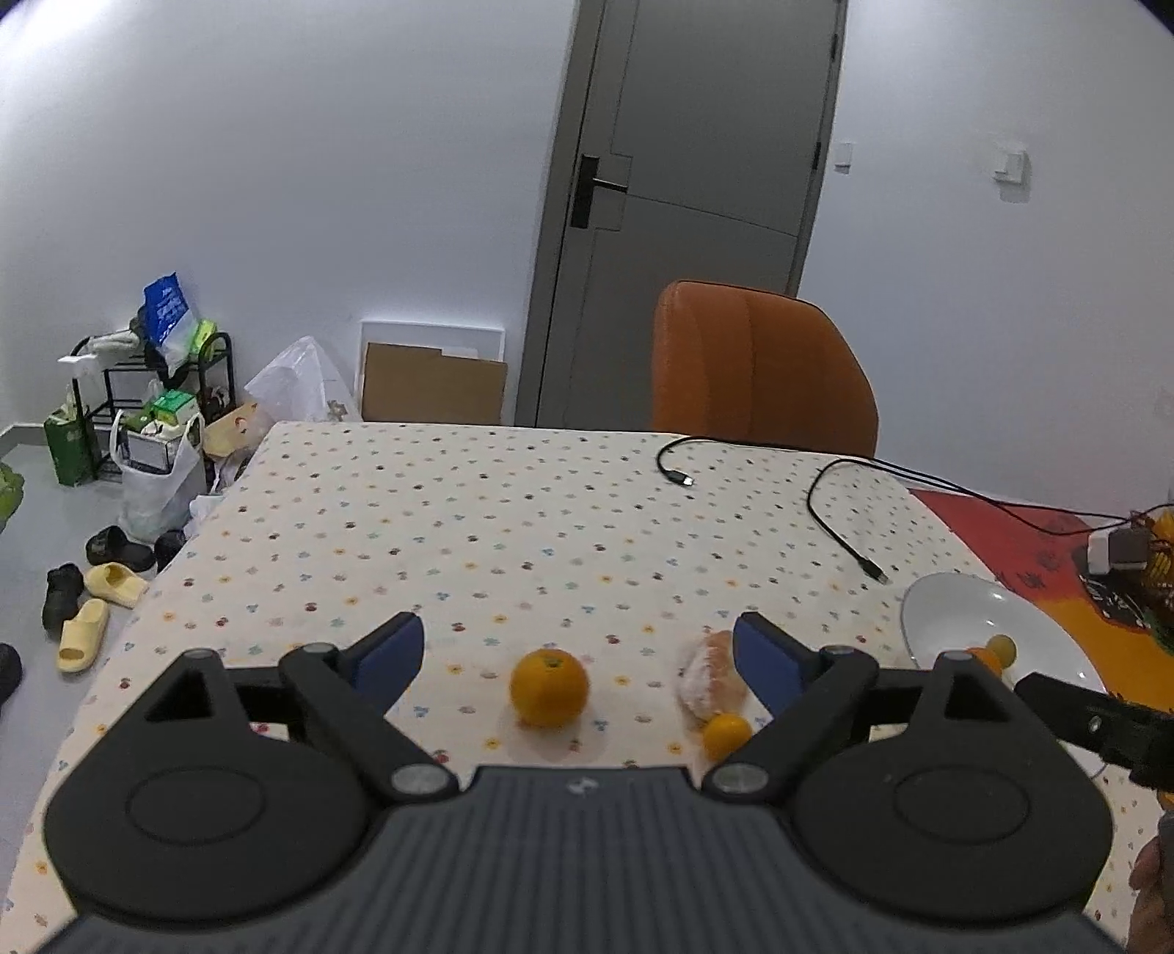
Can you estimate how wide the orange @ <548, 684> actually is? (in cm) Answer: 3.7cm
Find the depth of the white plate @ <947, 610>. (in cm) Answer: 34.0cm
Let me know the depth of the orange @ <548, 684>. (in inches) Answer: 9.4in
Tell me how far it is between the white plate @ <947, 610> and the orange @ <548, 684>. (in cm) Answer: 31.0cm
